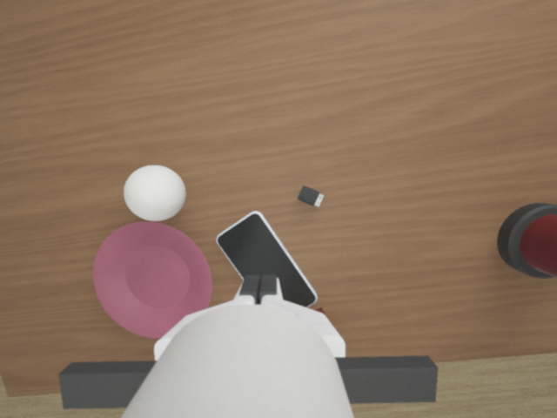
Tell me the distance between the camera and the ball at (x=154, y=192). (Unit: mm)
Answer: The ball at (x=154, y=192) sits about 274 mm away.
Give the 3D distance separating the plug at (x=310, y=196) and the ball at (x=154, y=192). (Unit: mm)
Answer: 179 mm
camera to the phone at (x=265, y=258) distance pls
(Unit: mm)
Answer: 334 mm.
